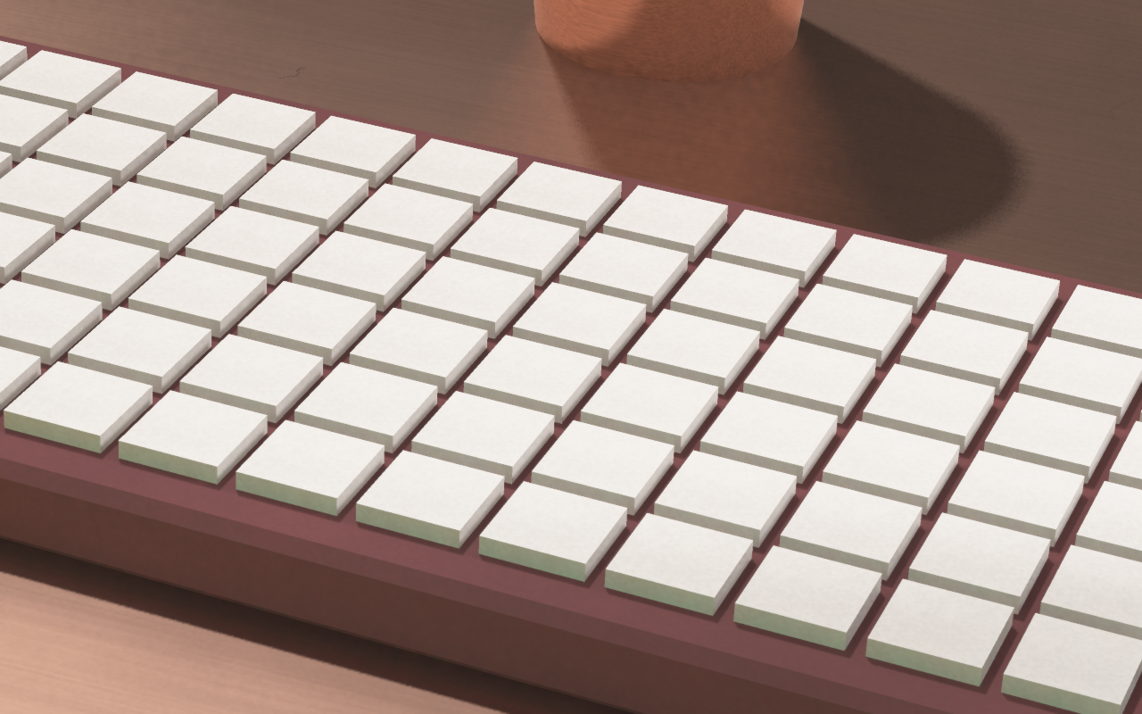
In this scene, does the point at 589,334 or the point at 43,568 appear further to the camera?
the point at 589,334

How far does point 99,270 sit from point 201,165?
4.0 centimetres

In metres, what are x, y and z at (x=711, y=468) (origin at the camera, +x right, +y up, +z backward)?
(0.020, -0.016, -0.498)

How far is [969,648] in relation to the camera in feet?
1.512

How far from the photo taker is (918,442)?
0.507 m

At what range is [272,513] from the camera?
1.598 feet

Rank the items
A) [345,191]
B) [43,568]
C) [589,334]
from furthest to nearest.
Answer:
1. [345,191]
2. [589,334]
3. [43,568]

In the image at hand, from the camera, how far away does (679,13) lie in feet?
2.106

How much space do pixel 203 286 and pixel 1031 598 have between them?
14.3 centimetres

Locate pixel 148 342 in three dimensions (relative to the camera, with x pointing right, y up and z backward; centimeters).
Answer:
(-6.4, 0.2, -52.1)

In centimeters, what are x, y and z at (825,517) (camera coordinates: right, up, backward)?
(3.6, -2.3, -48.8)

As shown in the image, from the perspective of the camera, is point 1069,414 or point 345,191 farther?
point 345,191

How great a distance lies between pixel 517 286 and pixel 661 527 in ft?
0.236

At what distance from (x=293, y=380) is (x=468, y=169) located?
0.252ft

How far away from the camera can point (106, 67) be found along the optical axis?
605 mm

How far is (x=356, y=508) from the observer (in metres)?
0.485

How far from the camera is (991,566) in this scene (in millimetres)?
479

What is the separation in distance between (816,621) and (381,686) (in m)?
0.061

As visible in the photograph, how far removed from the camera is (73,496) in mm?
492

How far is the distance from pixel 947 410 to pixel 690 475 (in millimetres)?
45

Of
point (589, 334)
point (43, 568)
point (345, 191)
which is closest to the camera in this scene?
point (43, 568)

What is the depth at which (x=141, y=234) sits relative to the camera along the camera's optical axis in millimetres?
551
